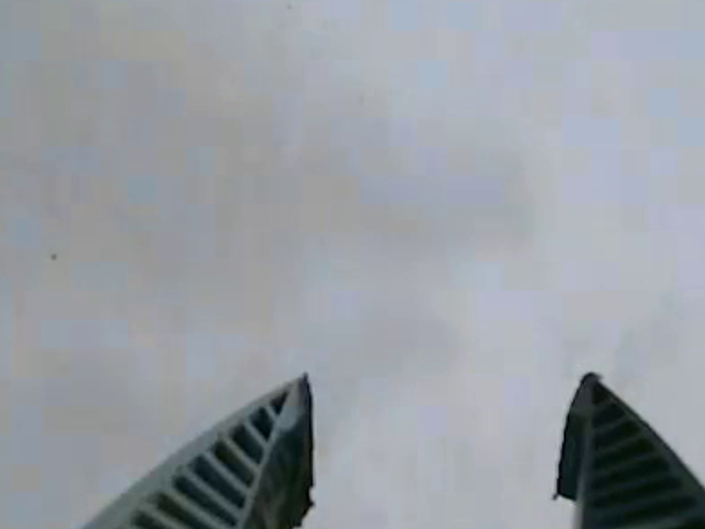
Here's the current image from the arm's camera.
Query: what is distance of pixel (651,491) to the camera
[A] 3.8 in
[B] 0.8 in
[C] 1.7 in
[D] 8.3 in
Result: A
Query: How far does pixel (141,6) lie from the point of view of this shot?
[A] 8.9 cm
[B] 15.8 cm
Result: B
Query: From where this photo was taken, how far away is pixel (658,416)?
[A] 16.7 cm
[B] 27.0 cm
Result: A
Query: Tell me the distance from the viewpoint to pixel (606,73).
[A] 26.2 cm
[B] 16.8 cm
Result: B
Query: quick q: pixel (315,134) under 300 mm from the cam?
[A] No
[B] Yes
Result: B
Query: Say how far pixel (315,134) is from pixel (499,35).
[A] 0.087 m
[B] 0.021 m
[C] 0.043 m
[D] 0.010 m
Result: C
